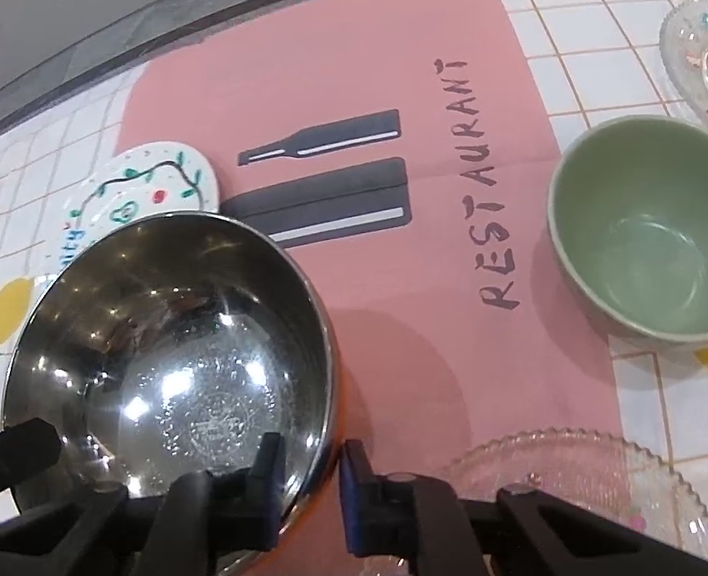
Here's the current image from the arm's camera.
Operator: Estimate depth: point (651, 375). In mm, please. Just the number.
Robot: 200
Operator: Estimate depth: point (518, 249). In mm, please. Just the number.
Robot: 240
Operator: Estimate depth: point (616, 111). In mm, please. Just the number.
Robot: 255
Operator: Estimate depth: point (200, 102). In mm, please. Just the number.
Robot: 357
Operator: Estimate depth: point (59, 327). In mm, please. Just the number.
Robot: 167
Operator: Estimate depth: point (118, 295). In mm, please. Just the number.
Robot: 176
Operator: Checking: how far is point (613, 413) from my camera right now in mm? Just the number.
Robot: 199
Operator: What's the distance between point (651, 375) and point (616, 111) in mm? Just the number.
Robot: 142
